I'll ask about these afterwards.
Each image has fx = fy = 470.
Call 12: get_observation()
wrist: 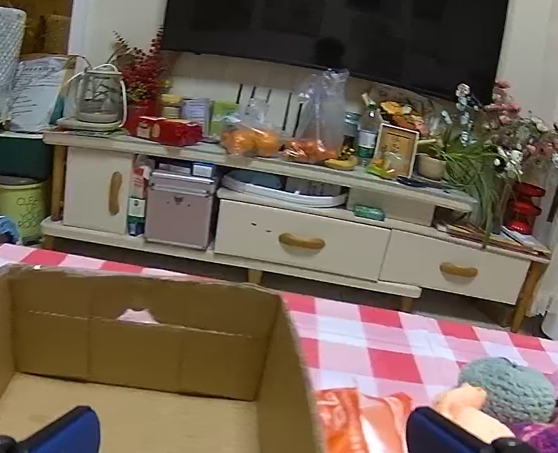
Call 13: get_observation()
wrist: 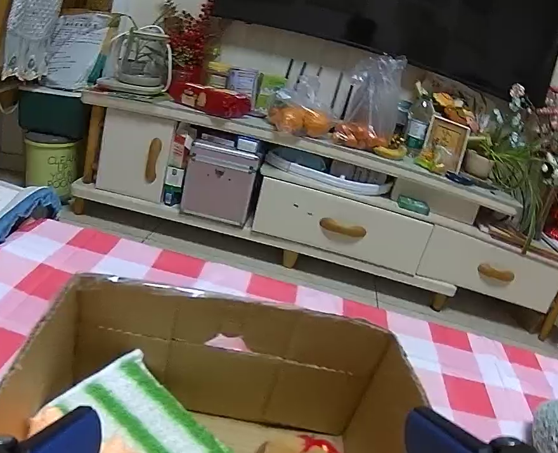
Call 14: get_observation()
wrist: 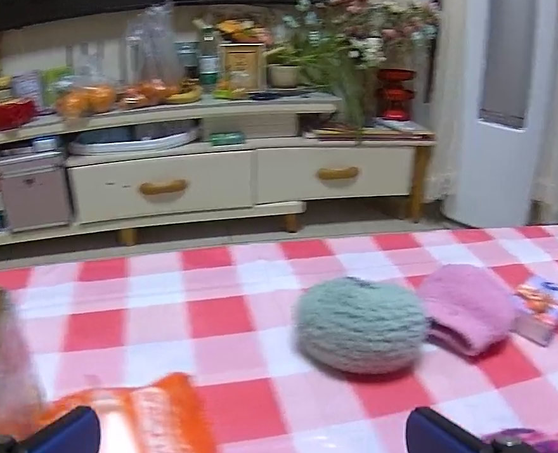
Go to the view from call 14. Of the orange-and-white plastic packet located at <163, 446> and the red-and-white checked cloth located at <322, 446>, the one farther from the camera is the red-and-white checked cloth.
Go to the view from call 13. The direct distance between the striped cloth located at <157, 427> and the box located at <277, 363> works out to 9cm.
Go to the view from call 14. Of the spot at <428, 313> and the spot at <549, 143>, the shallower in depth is the spot at <428, 313>.
